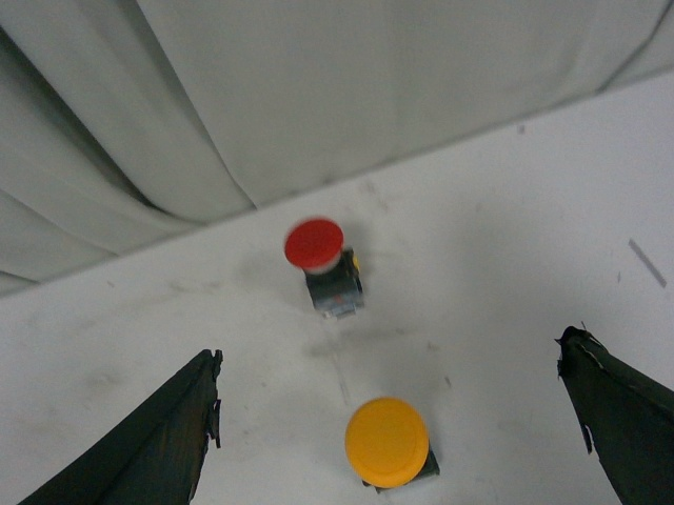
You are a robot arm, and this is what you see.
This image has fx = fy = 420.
What's the forward offset of the red-capped button seen at column 314, row 242 from the fingertips along the tool axis?

155 mm ahead.

What's the forward offset of the yellow button seen at column 387, row 436 from the fingertips along the tool axis?

48 mm ahead.

Tell me the horizontal and vertical moves to align the end effector with the yellow button seen at column 387, row 436.

That's 14 mm right and 95 mm down.

